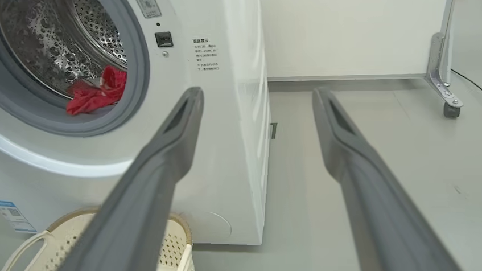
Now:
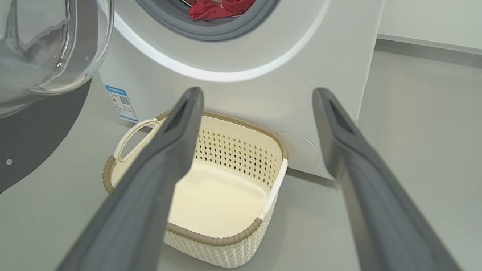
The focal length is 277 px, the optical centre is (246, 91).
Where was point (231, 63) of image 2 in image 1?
[119, 153]
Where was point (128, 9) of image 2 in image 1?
[0, 119]
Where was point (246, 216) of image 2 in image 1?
out of view
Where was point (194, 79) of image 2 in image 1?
[83, 178]
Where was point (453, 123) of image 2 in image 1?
hidden
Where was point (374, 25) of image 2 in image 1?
[236, 100]
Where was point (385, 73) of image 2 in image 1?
[296, 112]
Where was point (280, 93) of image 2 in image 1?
hidden
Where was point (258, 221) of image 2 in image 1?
out of view
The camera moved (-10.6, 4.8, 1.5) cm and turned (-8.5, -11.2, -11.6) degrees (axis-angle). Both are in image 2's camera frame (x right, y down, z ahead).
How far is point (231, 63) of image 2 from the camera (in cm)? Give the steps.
In image 1: (119, 153)
Lens distortion: small
With the camera's turn undone = (119, 153) rotated by (8.5, 11.2, 11.6) degrees = (176, 89)
Shift in x = 176 - 231 = -55 px
Pixels from centre = 176 - 246 = -70 px
Depth = (focal length * move right - pixels from centre * move ahead) / shift = (277 * (-10.6) - (-70) * 1.5) / (-55) = (-2936.2 - (-105)) / (-55) = -2831.2 / (-55) = 51.5 cm
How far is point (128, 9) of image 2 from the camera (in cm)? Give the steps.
In image 1: (0, 119)
Lens distortion: too large to triangulate
Estimated depth: about 53.1 cm
